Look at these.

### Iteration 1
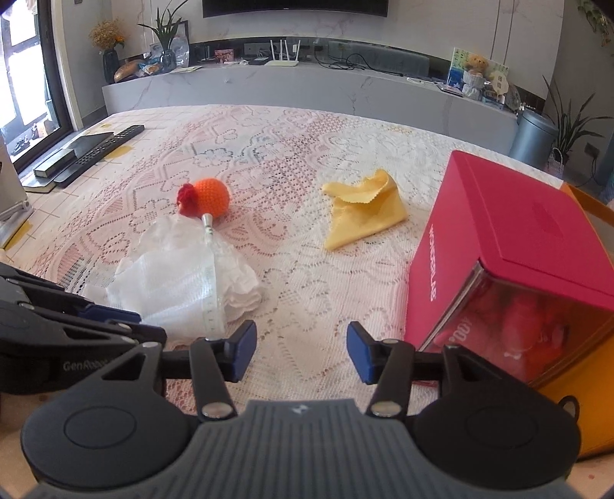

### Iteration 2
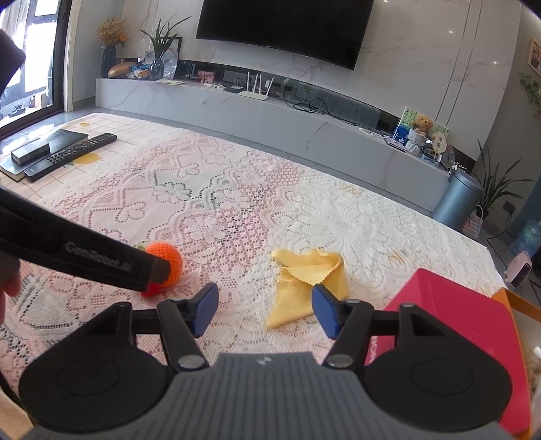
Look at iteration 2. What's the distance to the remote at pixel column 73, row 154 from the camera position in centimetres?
36.1 cm
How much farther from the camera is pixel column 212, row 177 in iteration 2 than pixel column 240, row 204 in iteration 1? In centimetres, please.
9.7 cm
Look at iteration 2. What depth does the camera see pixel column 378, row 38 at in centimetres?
122.6 cm
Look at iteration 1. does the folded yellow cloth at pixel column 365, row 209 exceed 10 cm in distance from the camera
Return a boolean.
true
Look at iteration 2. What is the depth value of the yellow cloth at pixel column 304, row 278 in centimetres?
25.2 cm
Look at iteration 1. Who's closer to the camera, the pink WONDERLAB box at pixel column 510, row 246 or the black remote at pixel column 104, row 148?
the pink WONDERLAB box
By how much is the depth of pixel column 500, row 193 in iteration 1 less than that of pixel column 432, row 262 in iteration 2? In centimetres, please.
22.7 cm
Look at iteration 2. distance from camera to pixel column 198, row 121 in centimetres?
169.1 cm
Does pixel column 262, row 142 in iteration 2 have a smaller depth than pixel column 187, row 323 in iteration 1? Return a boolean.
false
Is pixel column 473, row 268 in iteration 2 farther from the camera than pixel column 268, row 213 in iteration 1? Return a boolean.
true
